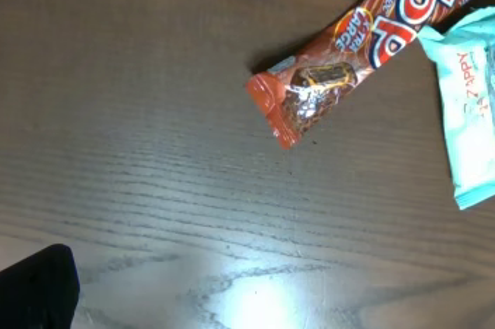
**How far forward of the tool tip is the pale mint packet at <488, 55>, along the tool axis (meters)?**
0.195 meters

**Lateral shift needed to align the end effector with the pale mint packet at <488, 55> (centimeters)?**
12.1 centimeters to the right

